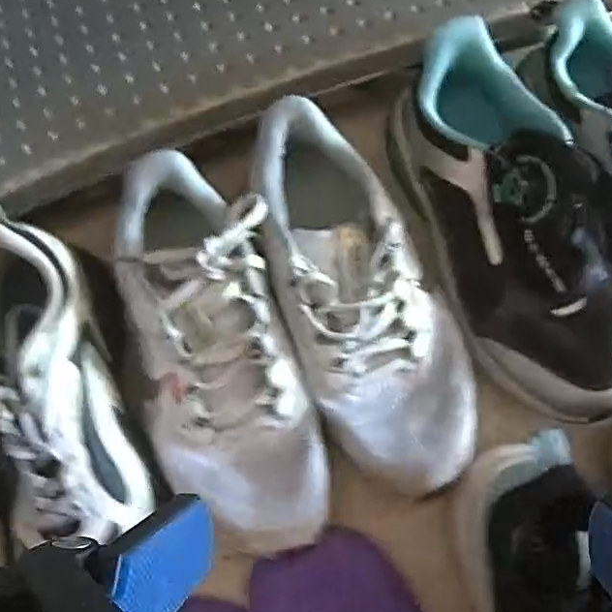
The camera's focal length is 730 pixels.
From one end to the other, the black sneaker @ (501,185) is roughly 0.257 m.
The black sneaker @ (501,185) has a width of 0.102 m.
